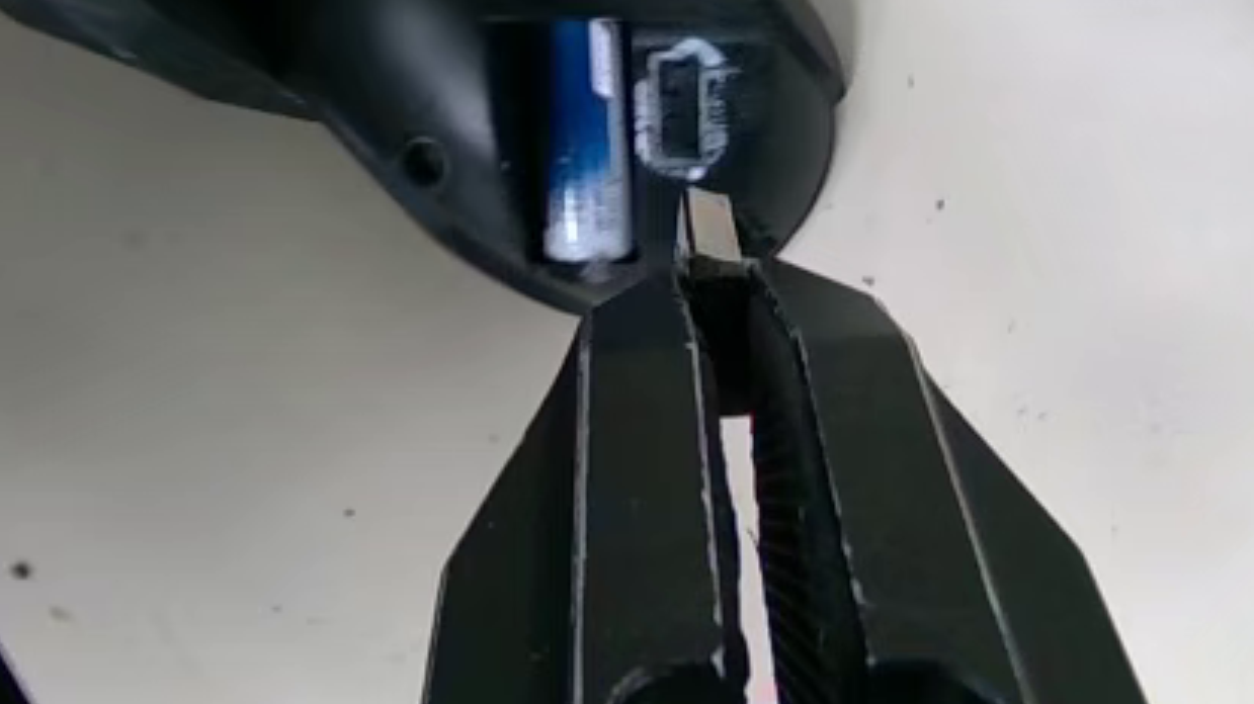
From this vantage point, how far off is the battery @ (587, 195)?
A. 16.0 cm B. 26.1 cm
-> A
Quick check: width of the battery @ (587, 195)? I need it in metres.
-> 0.010 m
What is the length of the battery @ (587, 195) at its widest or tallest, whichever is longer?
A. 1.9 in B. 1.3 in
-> B
